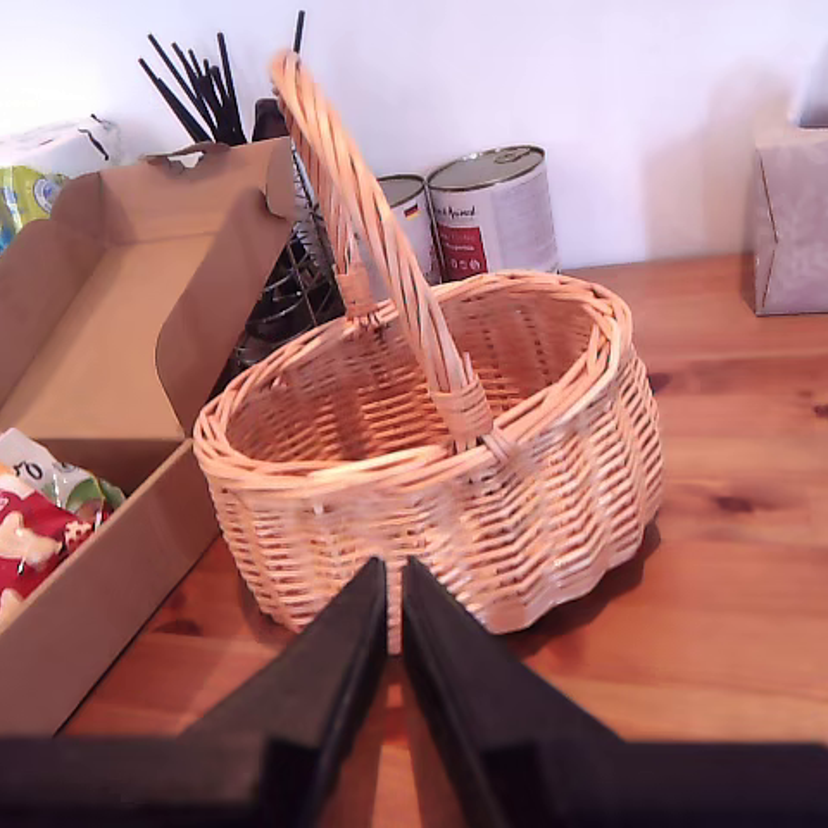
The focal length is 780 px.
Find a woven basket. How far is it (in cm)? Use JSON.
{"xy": [423, 466], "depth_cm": 29.7}
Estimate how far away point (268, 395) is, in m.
0.418
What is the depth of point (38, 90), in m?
0.804
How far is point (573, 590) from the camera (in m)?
0.348
